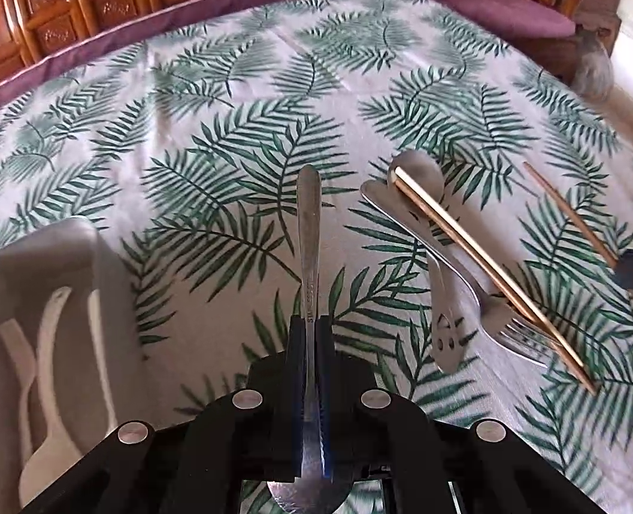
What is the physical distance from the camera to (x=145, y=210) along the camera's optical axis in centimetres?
27.3

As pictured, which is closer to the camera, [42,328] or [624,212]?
[42,328]

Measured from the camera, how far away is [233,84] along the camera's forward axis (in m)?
0.370

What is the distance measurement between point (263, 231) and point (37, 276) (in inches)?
7.04

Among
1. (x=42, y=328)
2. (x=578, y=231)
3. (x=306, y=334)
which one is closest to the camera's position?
(x=306, y=334)

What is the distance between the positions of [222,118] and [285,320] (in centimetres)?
21.9

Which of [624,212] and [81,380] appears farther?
[624,212]

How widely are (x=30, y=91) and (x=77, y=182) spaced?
342mm

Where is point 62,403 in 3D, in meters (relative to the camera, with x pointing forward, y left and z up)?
(0.183, 0.162, -0.098)

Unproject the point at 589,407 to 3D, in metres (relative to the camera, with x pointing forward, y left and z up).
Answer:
(0.173, -0.174, -0.099)

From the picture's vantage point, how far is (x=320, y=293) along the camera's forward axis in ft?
0.751

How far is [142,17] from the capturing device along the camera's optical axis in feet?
2.803

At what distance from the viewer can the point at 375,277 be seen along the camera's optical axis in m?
0.234

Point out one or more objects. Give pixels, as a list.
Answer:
- steel spoon (307,247)

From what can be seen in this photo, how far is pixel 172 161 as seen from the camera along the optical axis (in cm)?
30.1

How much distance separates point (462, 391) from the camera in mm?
191

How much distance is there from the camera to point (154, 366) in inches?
8.04

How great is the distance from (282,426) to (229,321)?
0.150 m
